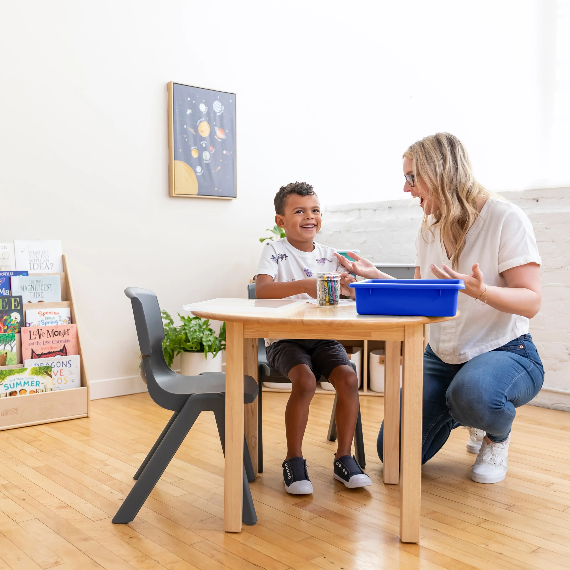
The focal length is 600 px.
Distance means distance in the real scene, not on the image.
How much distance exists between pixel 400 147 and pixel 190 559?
11.0 ft

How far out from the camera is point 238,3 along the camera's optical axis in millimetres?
3876

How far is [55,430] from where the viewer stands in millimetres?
2728

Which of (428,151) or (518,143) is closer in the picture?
(428,151)

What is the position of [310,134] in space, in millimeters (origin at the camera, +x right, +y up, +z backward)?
(180, 1072, -4313)

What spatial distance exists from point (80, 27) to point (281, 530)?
2782mm

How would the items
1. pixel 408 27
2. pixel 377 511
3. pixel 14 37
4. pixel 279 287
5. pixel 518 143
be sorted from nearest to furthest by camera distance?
pixel 377 511 → pixel 279 287 → pixel 14 37 → pixel 518 143 → pixel 408 27

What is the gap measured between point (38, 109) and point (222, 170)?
3.77 ft

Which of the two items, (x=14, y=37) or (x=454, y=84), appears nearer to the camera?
(x=14, y=37)

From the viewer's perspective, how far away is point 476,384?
6.15ft

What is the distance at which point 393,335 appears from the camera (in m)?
1.56

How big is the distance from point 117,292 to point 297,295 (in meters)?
1.45

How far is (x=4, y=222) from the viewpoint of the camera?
9.93 feet

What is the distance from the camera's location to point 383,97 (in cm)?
434

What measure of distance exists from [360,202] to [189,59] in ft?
4.64

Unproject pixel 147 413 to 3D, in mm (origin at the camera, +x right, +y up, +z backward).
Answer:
(-698, -650, -3046)

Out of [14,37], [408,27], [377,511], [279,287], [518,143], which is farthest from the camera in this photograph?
[408,27]

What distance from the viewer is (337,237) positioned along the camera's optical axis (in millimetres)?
4185

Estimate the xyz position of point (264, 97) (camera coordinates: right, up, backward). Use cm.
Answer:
(-14, 126, -406)

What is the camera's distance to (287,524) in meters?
1.73

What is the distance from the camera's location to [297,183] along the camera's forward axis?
231 cm

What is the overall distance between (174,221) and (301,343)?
5.71 feet
